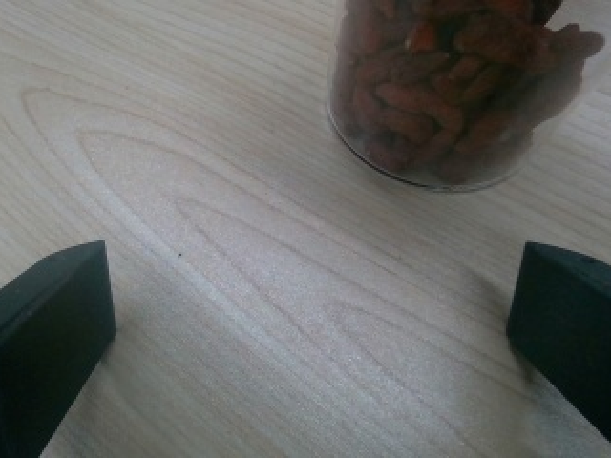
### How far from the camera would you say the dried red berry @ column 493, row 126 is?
approx. 8.4 cm

